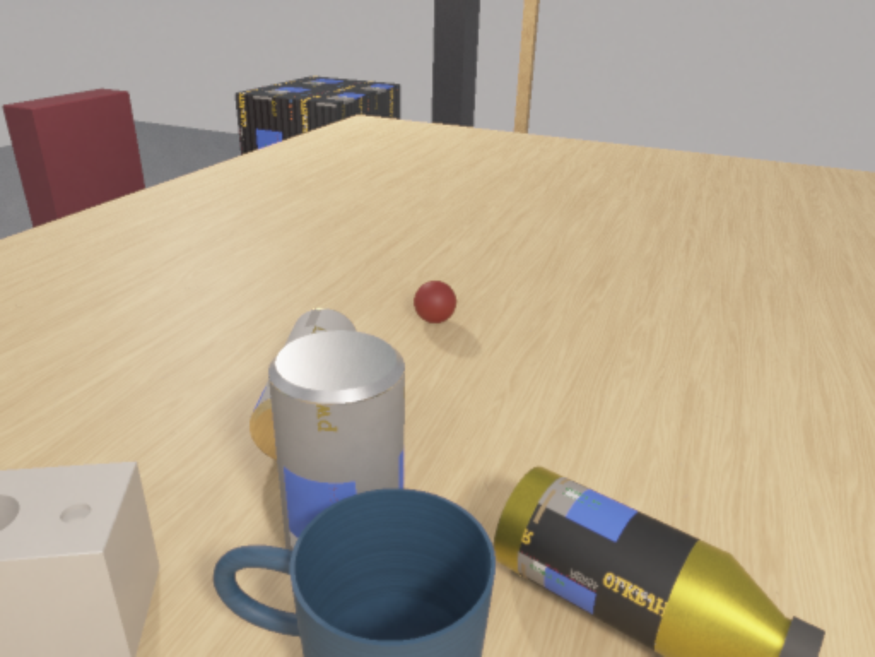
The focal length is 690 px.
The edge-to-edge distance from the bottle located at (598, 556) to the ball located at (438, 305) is 250 mm.
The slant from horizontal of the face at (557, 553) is 63 deg.
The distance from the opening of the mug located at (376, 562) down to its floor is 67 mm.
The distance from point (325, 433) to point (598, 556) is 141 mm.
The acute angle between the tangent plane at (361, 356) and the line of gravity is 90 deg.
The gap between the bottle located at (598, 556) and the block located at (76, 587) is 176 mm.
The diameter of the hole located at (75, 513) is 12 mm.
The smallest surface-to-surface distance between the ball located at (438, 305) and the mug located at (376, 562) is 296 mm.
